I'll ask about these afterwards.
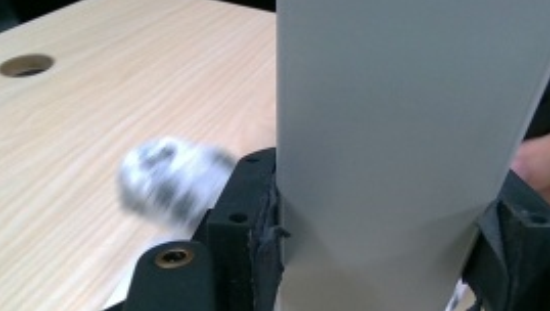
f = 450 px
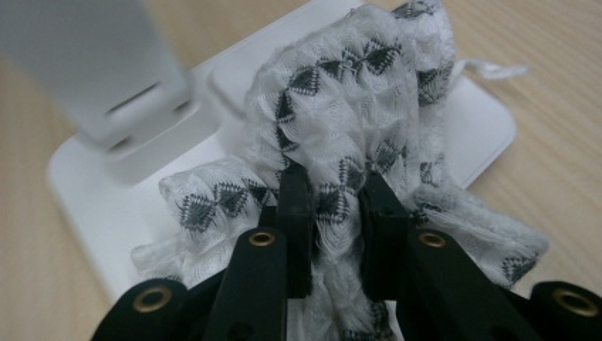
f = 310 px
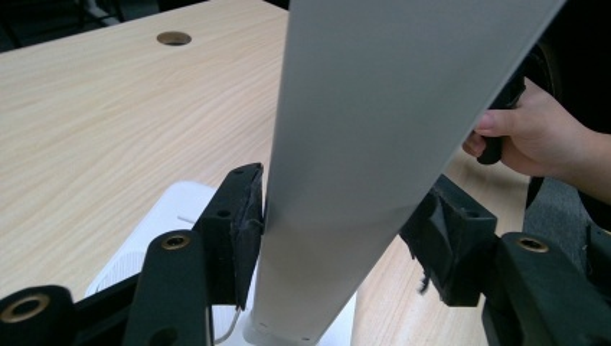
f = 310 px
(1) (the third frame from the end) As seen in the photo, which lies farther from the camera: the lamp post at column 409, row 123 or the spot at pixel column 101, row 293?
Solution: The spot at pixel column 101, row 293 lies farther out.
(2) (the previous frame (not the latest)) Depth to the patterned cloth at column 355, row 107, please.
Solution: I'd estimate 84 millimeters.
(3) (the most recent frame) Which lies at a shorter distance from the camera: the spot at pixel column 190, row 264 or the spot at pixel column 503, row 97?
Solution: Pretty sure it's the spot at pixel column 190, row 264.
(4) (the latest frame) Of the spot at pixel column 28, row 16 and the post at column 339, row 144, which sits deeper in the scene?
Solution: Farther: the spot at pixel column 28, row 16
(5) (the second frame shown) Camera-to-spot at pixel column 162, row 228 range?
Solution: Around 126 millimeters.
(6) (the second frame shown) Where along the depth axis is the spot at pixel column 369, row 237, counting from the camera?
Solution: The spot at pixel column 369, row 237 sits about 73 millimeters away.
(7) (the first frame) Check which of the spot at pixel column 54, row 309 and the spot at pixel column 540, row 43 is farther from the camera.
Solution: The spot at pixel column 54, row 309 is farther.
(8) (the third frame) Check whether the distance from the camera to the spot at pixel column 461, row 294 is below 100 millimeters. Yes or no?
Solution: yes
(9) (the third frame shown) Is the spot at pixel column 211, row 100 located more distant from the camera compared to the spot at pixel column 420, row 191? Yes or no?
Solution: yes
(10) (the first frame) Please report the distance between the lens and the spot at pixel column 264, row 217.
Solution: 83 millimeters, roughly.
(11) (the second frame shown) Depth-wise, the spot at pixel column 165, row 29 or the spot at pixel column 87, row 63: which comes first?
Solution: Going with the spot at pixel column 87, row 63.
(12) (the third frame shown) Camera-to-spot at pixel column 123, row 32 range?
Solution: I'd estimate 455 millimeters.
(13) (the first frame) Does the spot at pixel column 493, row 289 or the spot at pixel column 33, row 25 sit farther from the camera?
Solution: It's the spot at pixel column 33, row 25.
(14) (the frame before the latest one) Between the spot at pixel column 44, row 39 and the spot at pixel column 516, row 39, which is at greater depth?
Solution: the spot at pixel column 516, row 39
